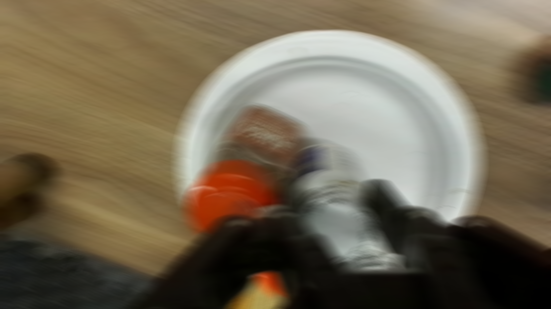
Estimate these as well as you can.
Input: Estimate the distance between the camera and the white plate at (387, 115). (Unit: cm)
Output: 22.7
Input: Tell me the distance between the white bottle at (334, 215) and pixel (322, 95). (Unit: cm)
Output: 10.4
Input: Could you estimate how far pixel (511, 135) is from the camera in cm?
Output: 22.3
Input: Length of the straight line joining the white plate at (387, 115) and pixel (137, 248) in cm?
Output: 27.0
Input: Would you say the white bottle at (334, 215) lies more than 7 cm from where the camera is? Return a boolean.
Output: True
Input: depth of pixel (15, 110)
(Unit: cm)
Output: 26.8
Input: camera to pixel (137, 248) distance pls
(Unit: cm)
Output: 32.0
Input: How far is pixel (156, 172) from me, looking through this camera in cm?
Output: 27.7
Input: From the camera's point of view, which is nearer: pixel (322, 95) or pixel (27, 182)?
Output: pixel (322, 95)
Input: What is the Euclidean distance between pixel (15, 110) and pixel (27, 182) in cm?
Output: 6.2
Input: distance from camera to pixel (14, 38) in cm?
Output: 24.1
